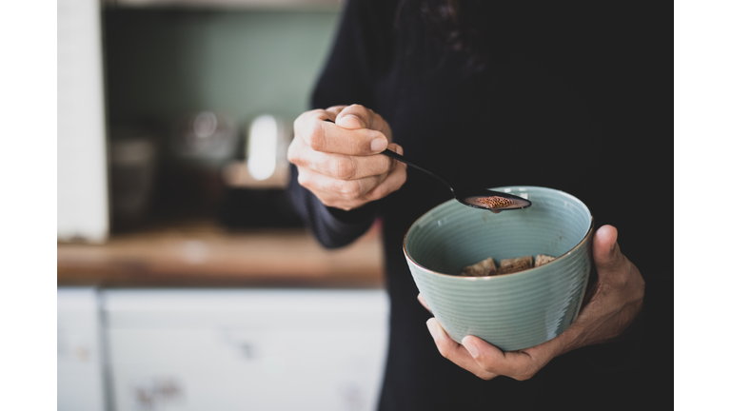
> Ignore everything else; how wide is the teal ceramic bowl @ column 506, row 293, in inches? A rough figure will do. Just the number.
5
> How long does the metal spoon @ column 470, row 193 measure from end to end, in inches? A rough figure will do. Just the number.
7
